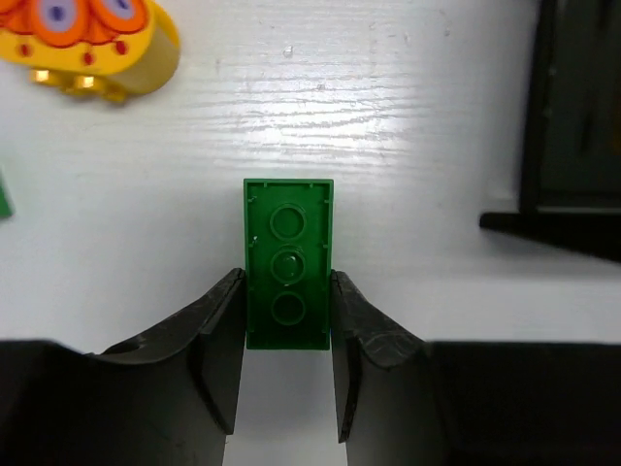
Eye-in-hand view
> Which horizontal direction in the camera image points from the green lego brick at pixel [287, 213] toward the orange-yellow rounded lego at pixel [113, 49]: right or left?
Left.
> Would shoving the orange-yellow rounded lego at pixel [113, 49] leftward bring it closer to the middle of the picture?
No.
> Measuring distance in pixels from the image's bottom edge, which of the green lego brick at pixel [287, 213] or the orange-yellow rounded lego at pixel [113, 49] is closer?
The green lego brick.
